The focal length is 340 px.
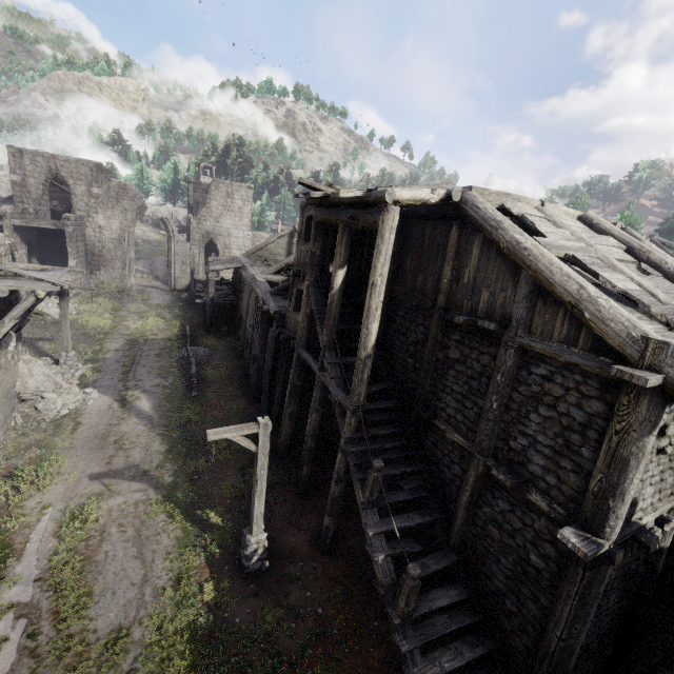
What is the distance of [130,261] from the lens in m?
32.0

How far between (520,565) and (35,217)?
124ft

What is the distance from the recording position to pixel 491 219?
777 centimetres

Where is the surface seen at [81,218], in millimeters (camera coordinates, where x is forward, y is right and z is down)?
(28078, -21278, -9871)

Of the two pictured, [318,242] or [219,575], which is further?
[318,242]

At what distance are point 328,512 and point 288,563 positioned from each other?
1.90 m

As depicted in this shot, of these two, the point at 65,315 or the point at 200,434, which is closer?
the point at 200,434

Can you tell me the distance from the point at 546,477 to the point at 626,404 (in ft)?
7.04

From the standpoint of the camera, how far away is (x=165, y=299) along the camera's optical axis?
30.7 m

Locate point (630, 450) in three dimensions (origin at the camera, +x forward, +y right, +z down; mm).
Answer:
(5305, 4617, 1782)

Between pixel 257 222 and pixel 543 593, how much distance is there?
58.7 meters

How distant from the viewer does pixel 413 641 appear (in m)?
7.05

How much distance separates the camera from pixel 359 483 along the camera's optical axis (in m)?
8.74

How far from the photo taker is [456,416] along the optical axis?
8.70 meters

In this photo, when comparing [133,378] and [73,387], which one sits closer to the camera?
[73,387]

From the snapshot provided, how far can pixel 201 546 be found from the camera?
33.7 ft

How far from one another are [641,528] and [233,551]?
33.1ft

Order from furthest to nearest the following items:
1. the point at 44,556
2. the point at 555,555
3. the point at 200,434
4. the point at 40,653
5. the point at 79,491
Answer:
the point at 200,434, the point at 79,491, the point at 44,556, the point at 40,653, the point at 555,555

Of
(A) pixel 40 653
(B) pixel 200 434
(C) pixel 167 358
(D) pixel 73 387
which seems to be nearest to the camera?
(A) pixel 40 653

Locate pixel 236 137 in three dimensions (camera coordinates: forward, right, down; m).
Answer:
(71.25, -21.26, -42.19)

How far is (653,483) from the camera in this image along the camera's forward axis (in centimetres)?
614

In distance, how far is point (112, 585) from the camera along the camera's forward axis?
8.76 meters

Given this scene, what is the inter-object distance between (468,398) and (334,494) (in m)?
4.82
